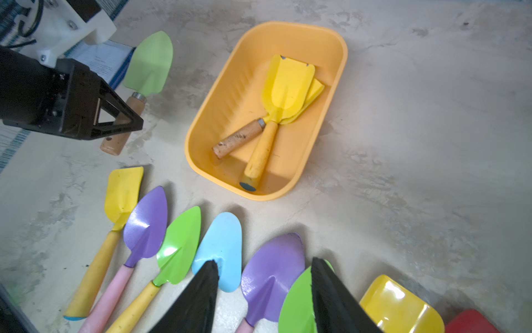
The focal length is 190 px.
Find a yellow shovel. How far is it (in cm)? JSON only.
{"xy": [291, 74], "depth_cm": 29.8}
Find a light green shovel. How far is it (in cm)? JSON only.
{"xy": [150, 64], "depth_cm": 30.0}
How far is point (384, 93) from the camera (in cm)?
29.0
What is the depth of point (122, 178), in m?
0.333
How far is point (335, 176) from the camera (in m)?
0.265
